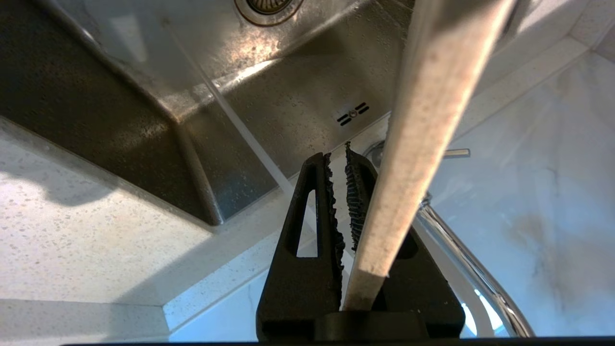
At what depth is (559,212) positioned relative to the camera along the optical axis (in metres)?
0.45

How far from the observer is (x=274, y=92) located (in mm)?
492

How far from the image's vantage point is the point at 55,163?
0.22 m

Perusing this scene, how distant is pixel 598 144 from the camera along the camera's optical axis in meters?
0.47

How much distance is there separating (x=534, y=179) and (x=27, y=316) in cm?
65.2

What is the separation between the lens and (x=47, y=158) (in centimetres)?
21.2

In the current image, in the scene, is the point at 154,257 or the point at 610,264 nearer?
the point at 154,257

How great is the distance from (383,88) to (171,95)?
320 mm

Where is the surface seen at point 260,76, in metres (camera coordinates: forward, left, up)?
(0.507, 0.078, 0.157)

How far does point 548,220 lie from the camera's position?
444 millimetres

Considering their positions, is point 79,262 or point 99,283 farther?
point 99,283

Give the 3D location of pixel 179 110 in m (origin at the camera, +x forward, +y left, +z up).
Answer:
(0.490, 0.203, 0.099)

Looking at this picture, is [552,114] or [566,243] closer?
[566,243]

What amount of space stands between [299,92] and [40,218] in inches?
13.87

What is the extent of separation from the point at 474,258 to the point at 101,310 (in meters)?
0.48

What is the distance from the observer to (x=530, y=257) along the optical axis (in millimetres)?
432

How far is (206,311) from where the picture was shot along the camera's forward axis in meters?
0.49

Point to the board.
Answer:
(423,125)
